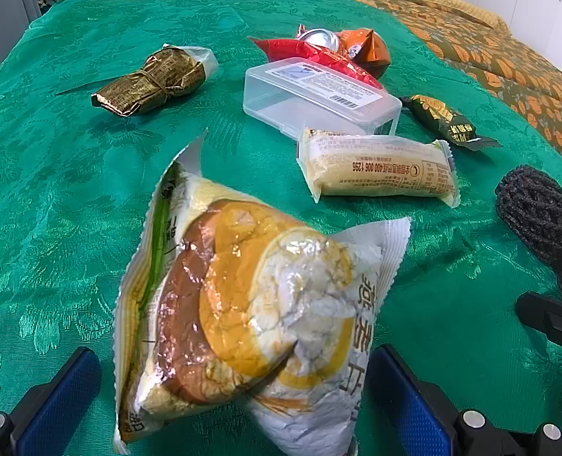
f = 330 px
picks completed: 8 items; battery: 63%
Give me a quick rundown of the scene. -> Several wrapped food packets and a clear plastic box are spread over a patterned cloth. A large puffy packet sits in front between the gripper's blue-padded fingers. A dark knitted-looking item is at the right edge, and a floral fabric is in the back right corner.
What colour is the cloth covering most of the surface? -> Green
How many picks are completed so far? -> 8 items have been picked so far.
Between the pale yellow cake packet located at 376,167 and the gold-brown wrapper located at 151,84, which is at greater depth? Answer in a sentence. -> Ranking the pale yellow cake packet located at 376,167 and the gold-brown wrapper located at 151,84 by depth, the farther comes out as the gold-brown wrapper.
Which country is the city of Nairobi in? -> Nairobi is in Kenya.
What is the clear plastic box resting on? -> The clear plastic box is on the green cloth.
